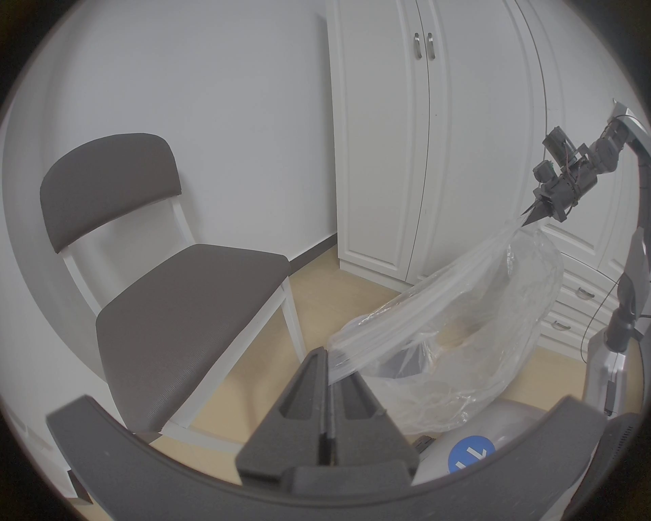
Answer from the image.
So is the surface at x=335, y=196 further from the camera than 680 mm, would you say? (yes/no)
yes
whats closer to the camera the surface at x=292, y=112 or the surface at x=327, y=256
the surface at x=292, y=112
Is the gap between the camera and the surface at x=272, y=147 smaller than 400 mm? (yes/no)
no
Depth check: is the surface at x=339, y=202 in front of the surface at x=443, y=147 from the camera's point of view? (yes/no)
no
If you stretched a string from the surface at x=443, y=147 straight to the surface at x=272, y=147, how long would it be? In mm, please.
685 mm
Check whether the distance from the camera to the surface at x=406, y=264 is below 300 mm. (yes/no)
no
